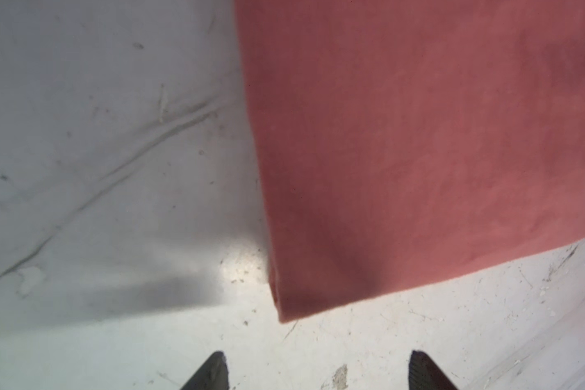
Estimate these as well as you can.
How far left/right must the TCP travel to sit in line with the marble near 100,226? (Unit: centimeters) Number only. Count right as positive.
-7.1

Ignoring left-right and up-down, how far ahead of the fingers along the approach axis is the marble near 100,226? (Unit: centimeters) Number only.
1.3

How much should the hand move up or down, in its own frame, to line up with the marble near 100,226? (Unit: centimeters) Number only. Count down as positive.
-4.5

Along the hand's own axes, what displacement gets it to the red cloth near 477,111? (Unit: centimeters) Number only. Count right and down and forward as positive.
(5.5, -7.4, 4.1)

